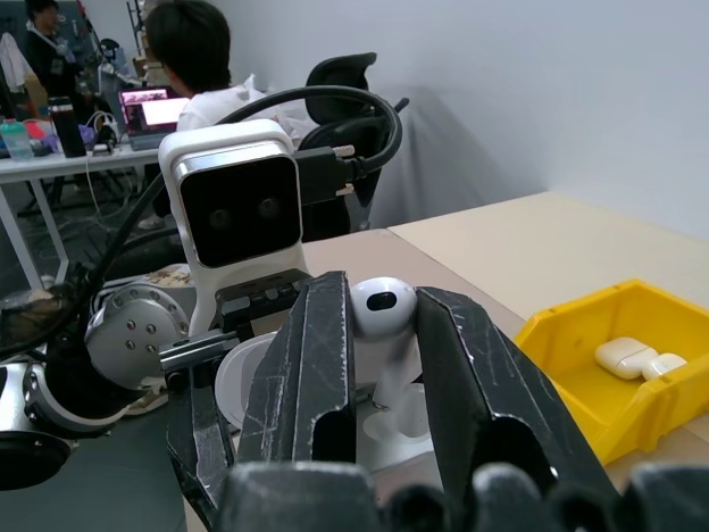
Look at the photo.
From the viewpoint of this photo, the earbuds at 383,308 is 3.7 inches away.
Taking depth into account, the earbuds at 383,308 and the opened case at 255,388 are 1.5 inches apart.
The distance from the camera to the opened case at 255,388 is 2.5 inches.
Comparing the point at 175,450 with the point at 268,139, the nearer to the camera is the point at 175,450.
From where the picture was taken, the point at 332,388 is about 2.4 inches away.
